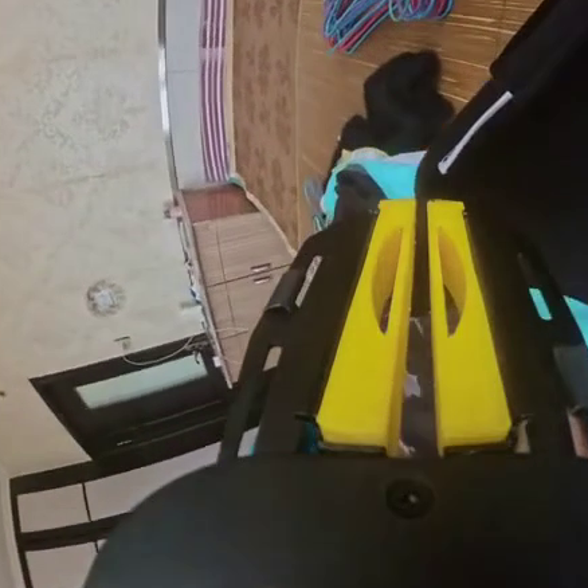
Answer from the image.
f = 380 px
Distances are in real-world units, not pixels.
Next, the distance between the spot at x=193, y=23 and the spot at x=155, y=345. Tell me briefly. Around 7.1 ft.
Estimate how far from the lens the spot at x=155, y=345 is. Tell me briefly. 9.5 ft, roughly.
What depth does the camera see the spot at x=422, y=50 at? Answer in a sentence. The camera is 1.8 ft from the spot at x=422, y=50.
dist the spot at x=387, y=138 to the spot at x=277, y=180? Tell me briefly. Roughly 3.1 ft.
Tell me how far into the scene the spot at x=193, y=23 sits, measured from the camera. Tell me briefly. Somewhere near 5.5 ft.
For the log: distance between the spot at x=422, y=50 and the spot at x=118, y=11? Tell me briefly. Straight line: 6.0 ft.
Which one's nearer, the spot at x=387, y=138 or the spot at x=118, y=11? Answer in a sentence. It's the spot at x=387, y=138.
